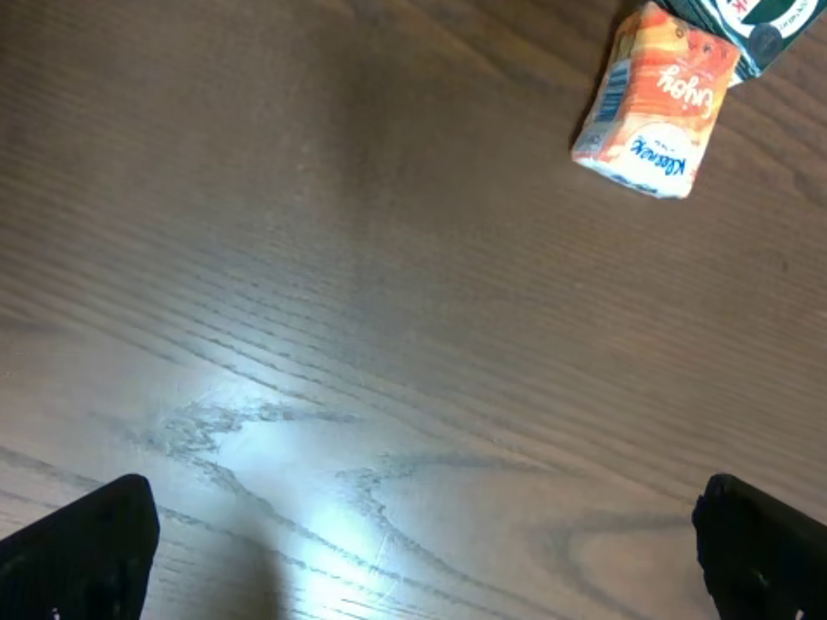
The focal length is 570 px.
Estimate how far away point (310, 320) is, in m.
0.272
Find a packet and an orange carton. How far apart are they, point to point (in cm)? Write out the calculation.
Packet: at (761, 21), depth ≈ 25.4 cm
Orange carton: at (643, 141), depth ≈ 25.1 cm
Gap in the image plane ≈ 7.9 cm
Depth gap = 25.4 - 25.1 = 0.3 cm
Straight-line distance = √(gap in the image plane² + depth gap²) = √(7.9² + 0.3²) = 7.9 cm
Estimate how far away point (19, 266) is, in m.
0.249
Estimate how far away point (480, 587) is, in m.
0.307
